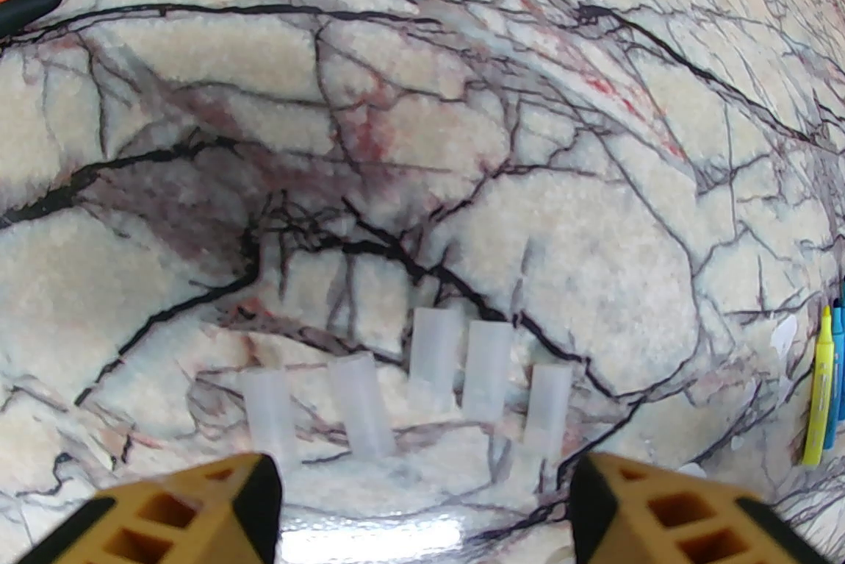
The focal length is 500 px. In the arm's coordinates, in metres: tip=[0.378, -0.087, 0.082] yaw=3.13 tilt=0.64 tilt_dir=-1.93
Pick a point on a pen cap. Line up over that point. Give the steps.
Pen cap: at (354, 382)
Spot straight below the gripper: (350, 396)
Offset right in the picture: about 0.001 m
Offset up in the picture: about 0.005 m
Picture right, in the arm's axes = (cos(yaw), sin(yaw)) = (cos(3.13), sin(3.13)) = (-1.000, 0.012)
Picture up, in the arm's axes = (-sin(yaw), cos(yaw)) = (-0.012, -1.000)
Move = offset right * picture right + offset up * picture up = 0.001 * (-1.000, 0.012) + 0.005 * (-0.012, -1.000) = (-0.001, -0.005) m
New position = tip + move = (0.378, -0.087) + (-0.001, -0.005) = (0.377, -0.092) m
Length of the move = sqrt((-0.001)^2 + (-0.005)^2) = 0.005 m
Lined up already (within 0.02 m)? 0.005 < 0.02, so yes
